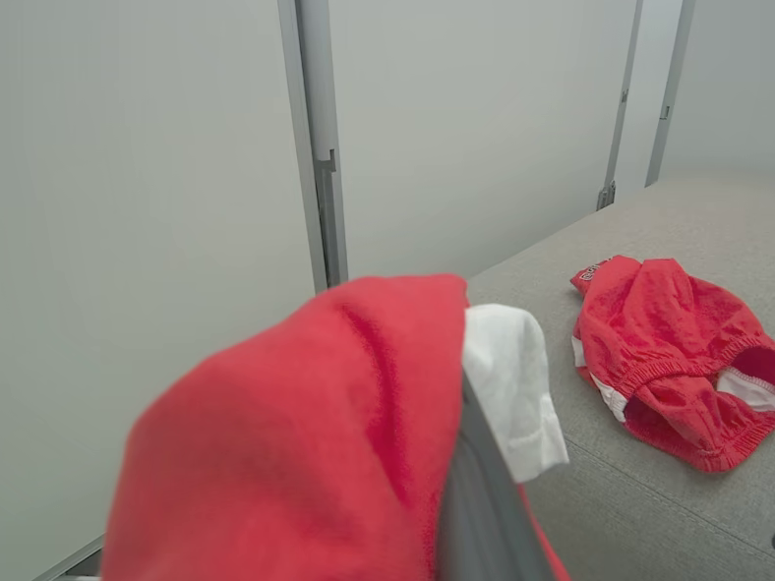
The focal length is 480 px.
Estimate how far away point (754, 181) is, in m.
0.995
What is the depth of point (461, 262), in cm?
106.3
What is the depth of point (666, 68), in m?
1.253
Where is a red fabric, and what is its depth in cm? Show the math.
Pixel: (666, 327)
Endpoints: (599, 263), (754, 447)
Size in the image = √((754 − 599)² + (447 − 263)²) = 241 px
Physical size ≈ 21.5 cm
Distance = focal length × physical size ÷ size in the image = 480 × 21.5 ÷ 241 = 42.8 cm
